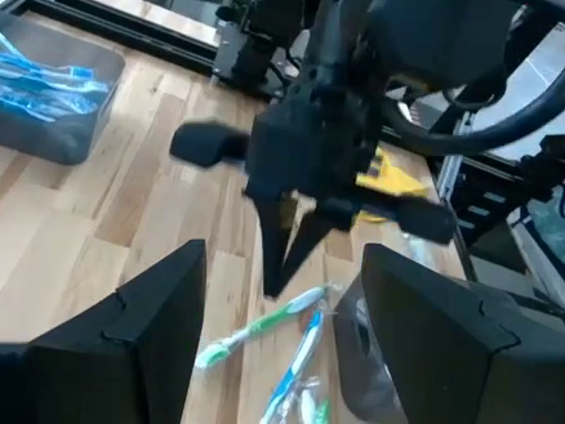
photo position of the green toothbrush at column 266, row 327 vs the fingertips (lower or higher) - lower
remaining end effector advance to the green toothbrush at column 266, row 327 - 25.7 centimeters
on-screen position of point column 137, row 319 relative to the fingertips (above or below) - below
